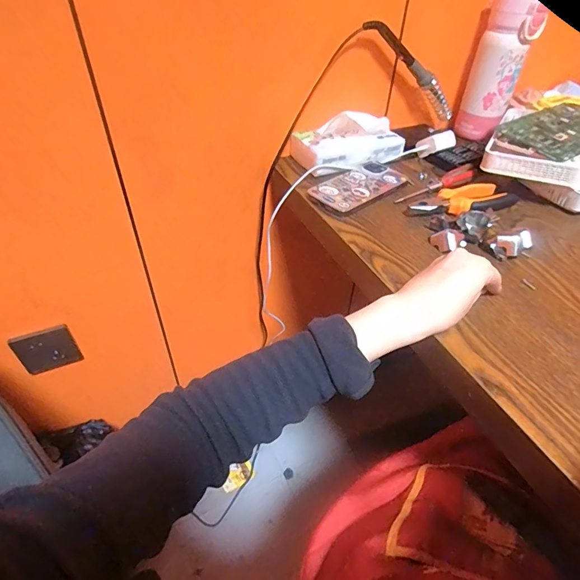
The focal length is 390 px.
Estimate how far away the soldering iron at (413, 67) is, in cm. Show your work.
Edge pixels: (371, 20), (452, 115)
Real size across the view ≈ 18.4 cm
Size in the image = √((452 - 371)² + (115 - 20)²) = 125 px
Distance from the camera = focal length × real size / size in the image = 390 × 18.4 / 125 = 57.4 cm
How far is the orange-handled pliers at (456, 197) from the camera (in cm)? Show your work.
Edge pixels: (408, 211), (515, 195)
Real size across the view ≈ 13.8 cm
Size in the image = √((515 - 408)² + (211 - 195)²) = 108 px
Distance from the camera = focal length × real size / size in the image = 390 × 13.8 / 108 = 49.8 cm
